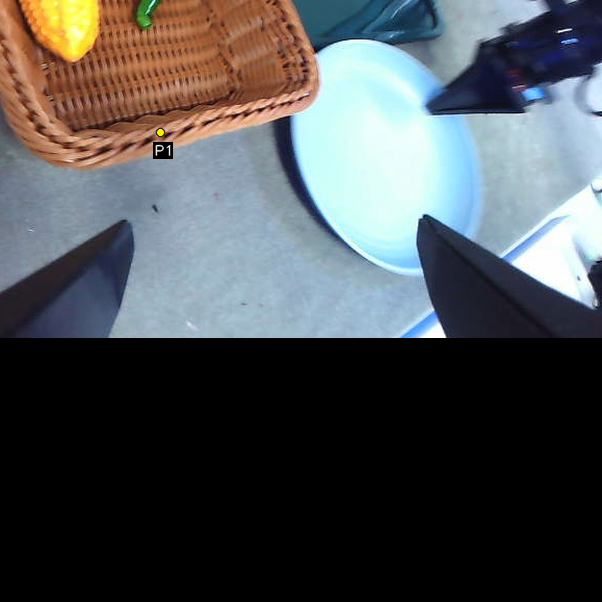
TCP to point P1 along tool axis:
12.6 centimeters
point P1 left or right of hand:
left
